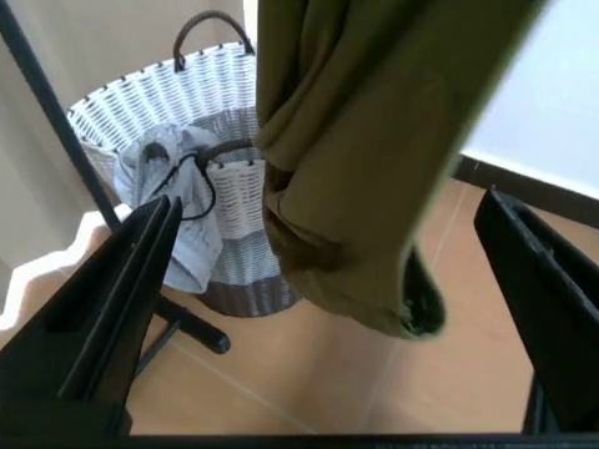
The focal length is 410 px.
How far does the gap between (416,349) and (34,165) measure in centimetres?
87.0

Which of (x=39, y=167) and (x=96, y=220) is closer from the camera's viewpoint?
(x=39, y=167)

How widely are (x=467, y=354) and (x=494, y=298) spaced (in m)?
0.164

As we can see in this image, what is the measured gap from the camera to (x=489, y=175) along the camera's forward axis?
46.34 inches

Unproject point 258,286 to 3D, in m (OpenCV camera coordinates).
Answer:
(-0.081, 0.119, 0.796)

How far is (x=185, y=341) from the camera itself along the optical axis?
0.852m

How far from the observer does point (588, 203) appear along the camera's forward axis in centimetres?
106.7

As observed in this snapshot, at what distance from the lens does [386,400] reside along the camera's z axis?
789 millimetres

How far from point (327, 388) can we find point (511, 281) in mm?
675

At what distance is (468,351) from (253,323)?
1.506 ft

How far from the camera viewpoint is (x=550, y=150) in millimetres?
1047

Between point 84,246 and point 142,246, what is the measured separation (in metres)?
0.932

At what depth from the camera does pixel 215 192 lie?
55.4 centimetres

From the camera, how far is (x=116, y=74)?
893mm

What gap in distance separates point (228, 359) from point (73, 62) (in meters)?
0.667

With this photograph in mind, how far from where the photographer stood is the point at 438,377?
2.712 feet

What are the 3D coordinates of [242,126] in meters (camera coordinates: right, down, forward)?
(-0.125, -0.213, 0.884)

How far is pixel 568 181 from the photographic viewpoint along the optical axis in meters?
1.073

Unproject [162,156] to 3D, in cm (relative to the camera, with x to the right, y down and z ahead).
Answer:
(-16.6, -8.3, 49.2)

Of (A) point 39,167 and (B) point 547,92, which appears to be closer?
(A) point 39,167
